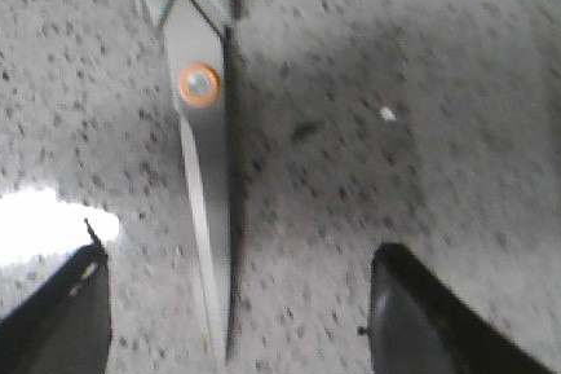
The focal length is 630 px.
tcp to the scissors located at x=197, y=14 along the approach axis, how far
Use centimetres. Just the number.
7
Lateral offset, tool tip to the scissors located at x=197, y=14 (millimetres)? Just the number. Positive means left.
13
